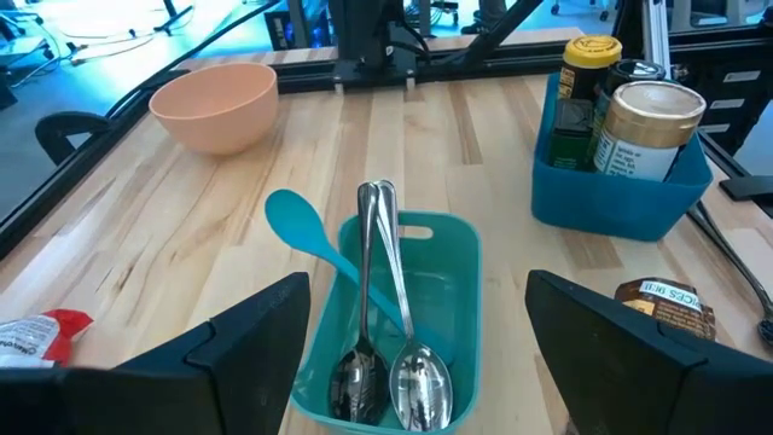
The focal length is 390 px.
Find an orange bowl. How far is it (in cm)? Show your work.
Pixel: (219, 120)
Edge pixels: (150, 108), (277, 108)
Apparent span = 277 - 150 = 127 px
Real span ~ 14.3 cm
Depth = focal length * real span / apparent span = 390 * 14.3 / 127 = 43.9 cm
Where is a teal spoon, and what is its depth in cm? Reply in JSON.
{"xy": [291, 213], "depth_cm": 30.0}
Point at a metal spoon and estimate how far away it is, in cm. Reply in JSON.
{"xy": [419, 376], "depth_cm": 23.5}
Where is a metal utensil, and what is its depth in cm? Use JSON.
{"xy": [707, 221], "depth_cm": 33.6}
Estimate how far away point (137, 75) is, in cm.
311.3
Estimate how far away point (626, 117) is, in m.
0.28
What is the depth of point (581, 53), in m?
0.36
